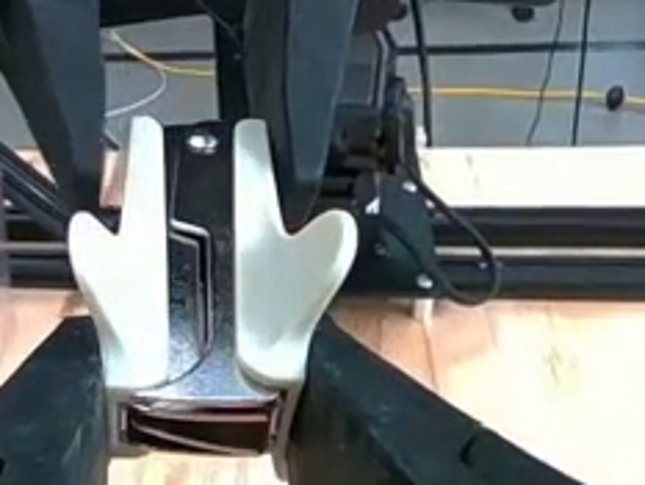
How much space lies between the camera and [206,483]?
0.462 m

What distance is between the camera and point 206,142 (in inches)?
4.98

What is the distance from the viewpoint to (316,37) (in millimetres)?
136

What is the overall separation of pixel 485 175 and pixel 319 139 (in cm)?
58.9

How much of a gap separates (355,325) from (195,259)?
0.456 metres

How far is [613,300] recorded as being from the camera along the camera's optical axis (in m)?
0.591

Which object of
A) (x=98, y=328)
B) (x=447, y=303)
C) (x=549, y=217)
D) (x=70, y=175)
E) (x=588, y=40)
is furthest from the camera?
(x=588, y=40)

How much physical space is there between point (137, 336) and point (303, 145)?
43 mm

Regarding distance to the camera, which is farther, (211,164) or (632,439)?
(632,439)

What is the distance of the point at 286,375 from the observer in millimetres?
96

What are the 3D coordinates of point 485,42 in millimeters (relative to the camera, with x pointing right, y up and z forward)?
(494, 632, 2989)

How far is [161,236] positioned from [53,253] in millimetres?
504

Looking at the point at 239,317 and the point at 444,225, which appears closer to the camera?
the point at 239,317

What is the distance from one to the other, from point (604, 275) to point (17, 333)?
36.2 centimetres

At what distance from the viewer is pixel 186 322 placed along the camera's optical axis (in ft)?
0.342

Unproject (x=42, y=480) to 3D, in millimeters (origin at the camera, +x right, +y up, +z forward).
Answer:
(-21, -18, 65)

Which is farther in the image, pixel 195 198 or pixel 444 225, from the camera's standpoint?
pixel 444 225

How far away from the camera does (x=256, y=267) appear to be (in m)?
0.108

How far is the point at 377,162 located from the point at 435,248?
0.227 ft

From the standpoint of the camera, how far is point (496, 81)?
2748 mm

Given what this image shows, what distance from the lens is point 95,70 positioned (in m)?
0.124

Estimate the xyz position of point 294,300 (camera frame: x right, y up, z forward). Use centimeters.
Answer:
(-0.4, -0.6, 10.3)

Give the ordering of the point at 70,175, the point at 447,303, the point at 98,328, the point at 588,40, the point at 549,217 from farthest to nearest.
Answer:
the point at 588,40, the point at 549,217, the point at 447,303, the point at 70,175, the point at 98,328
